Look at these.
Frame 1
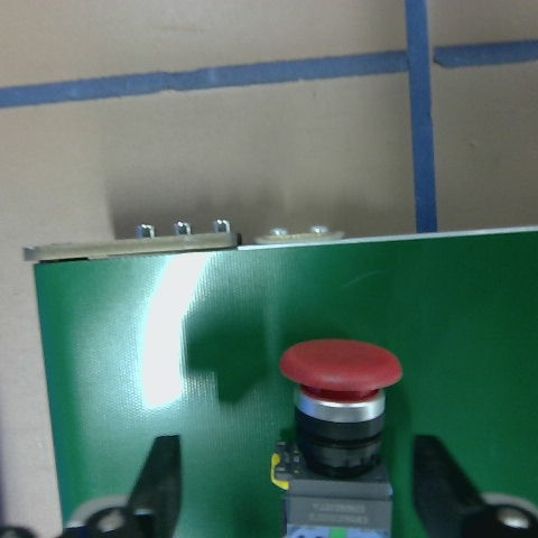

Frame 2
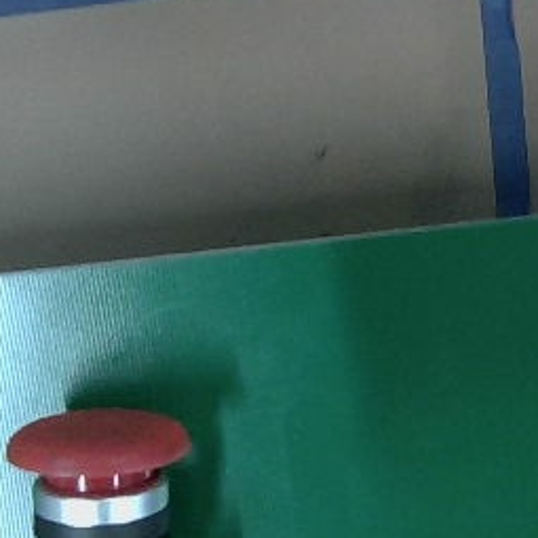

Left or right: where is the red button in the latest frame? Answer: Left.
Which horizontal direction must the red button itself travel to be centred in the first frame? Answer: Left.
